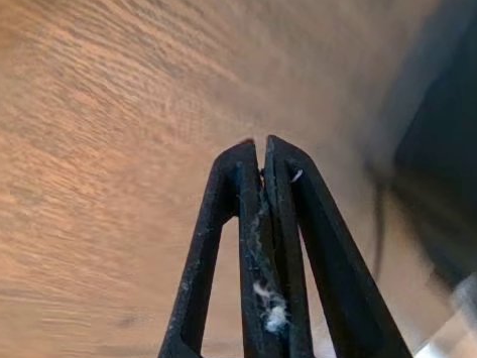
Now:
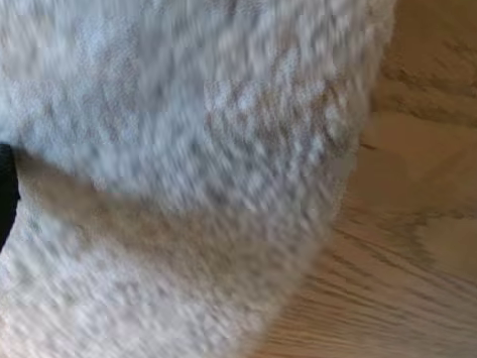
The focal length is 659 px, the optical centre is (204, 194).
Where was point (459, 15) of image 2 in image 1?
out of view
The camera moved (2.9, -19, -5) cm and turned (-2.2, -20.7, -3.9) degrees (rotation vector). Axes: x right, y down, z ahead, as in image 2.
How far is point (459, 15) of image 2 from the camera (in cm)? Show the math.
In image 1: out of view, so can't triangulate
Depth ≈ 19.8 cm
